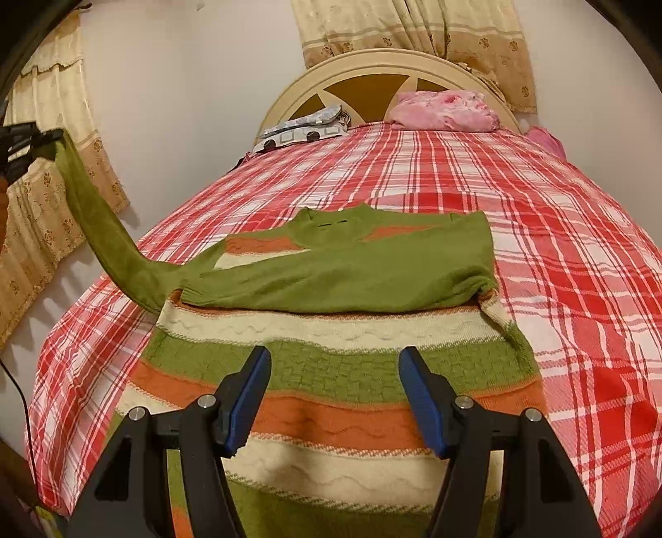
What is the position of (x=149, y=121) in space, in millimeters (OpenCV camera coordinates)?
(-1334, -1184, 1178)

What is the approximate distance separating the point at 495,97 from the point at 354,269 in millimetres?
1578

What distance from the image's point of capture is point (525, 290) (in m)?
0.20

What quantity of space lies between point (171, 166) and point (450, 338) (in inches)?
81.11

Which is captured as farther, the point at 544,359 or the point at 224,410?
the point at 544,359

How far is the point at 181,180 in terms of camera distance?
1577 millimetres

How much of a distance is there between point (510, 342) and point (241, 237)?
0.39m

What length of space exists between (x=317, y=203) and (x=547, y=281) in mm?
399

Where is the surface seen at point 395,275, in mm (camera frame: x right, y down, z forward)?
(60, -9, 240)

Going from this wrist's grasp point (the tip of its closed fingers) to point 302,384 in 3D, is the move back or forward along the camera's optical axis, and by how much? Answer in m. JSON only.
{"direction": "forward", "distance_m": 0.037}

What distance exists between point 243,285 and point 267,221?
200mm

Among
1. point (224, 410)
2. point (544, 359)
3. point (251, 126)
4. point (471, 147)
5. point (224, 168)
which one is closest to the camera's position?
point (224, 410)

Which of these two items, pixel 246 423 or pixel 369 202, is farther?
pixel 369 202

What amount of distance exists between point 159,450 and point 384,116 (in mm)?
1695

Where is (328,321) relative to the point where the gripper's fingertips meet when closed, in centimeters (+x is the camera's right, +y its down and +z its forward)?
(-0.6, -0.5, 9.1)

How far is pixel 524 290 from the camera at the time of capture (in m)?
0.20

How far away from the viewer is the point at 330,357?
18.8 cm

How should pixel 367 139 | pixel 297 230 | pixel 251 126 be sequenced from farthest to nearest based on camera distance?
pixel 251 126 > pixel 367 139 > pixel 297 230

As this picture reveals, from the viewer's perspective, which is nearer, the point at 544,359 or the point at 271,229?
the point at 544,359

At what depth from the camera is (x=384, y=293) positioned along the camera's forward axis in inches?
8.76

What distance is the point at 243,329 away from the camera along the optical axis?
0.24 m

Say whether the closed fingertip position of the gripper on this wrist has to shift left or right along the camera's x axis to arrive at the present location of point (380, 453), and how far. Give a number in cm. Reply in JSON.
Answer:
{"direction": "right", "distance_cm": 2.6}

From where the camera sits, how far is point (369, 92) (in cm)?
121.2

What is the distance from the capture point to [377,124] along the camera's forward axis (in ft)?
4.22

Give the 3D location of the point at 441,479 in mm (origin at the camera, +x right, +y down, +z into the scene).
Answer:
(60, 108, 101)

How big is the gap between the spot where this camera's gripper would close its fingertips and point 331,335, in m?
0.08

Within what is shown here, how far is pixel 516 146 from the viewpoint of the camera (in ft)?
2.03
